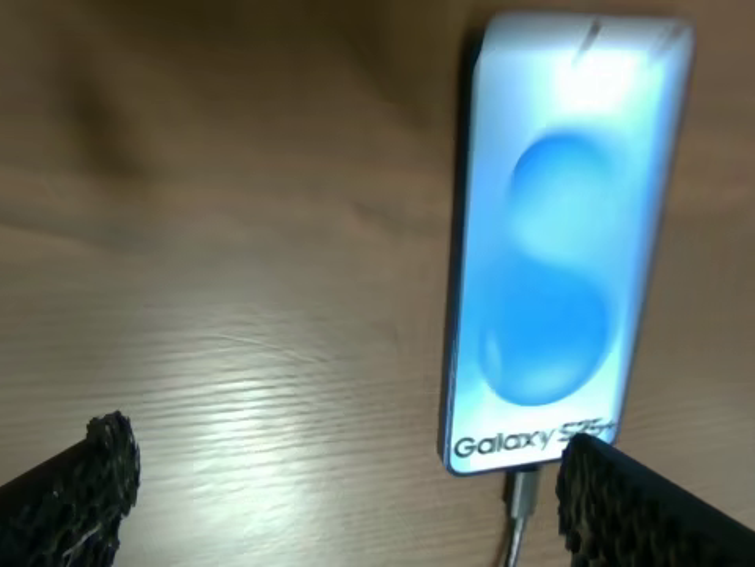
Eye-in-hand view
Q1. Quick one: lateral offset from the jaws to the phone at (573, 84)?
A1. Probably 6.7 cm to the right.

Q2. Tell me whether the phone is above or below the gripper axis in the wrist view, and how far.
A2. 5.9 cm up.

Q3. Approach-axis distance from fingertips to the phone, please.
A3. 9.1 cm along the approach axis.

